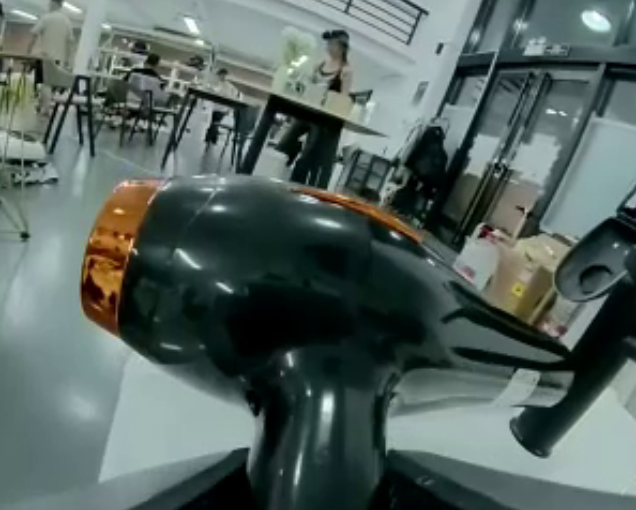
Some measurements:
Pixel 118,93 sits 313.0 centimetres from the camera.
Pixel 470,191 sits 396.1 centimetres from the camera.
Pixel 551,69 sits 300.4 centimetres from the camera.
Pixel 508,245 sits 210.1 centimetres from the camera.
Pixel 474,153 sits 403.8 centimetres from the camera.
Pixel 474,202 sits 378.9 centimetres from the camera.
